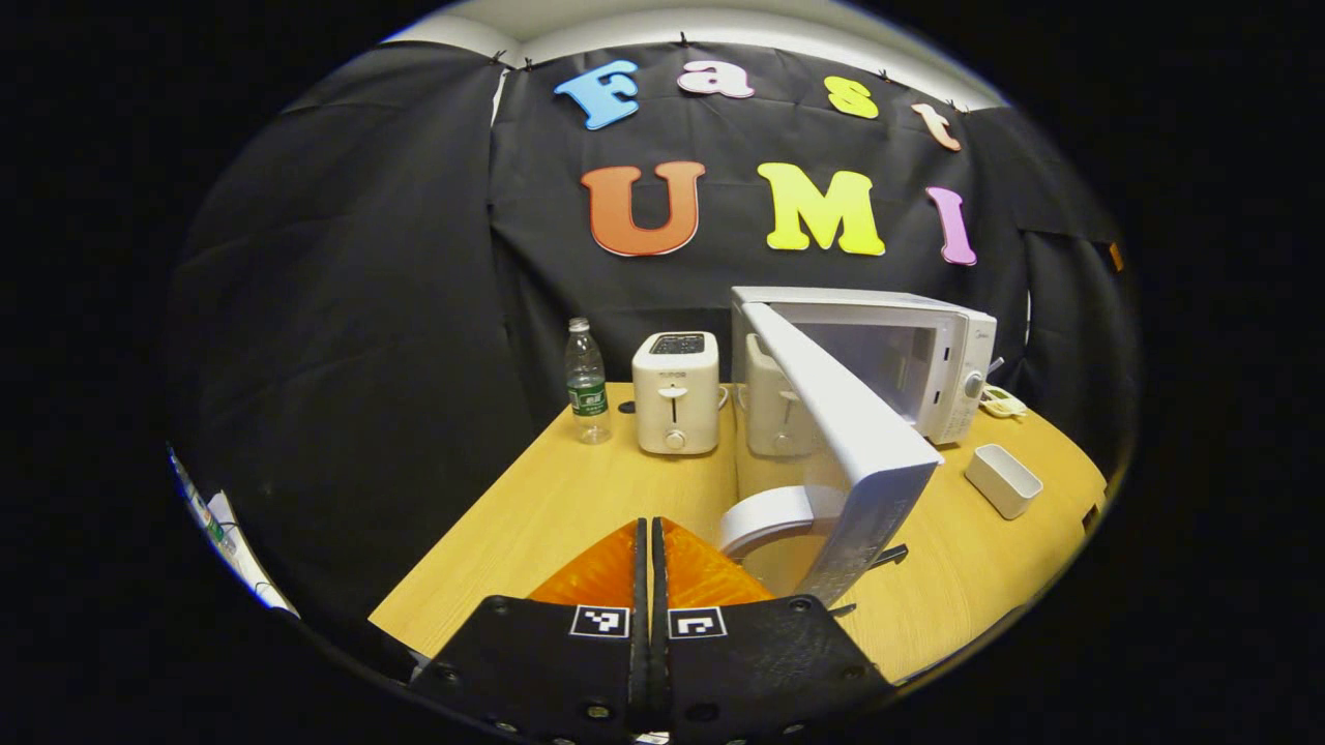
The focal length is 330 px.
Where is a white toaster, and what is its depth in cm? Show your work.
Location: (674, 365)
Opposite edges: (635, 394), (720, 391)
Span in pixels = sqrt((720 - 635)**2 + (394 - 391)**2) = 85 px
Real span ~ 10.9 cm
Depth = focal length * real span / span in pixels = 330 * 10.9 / 85 = 42.3 cm
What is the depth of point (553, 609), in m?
0.062
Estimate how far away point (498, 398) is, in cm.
73.4
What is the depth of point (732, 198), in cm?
67.0
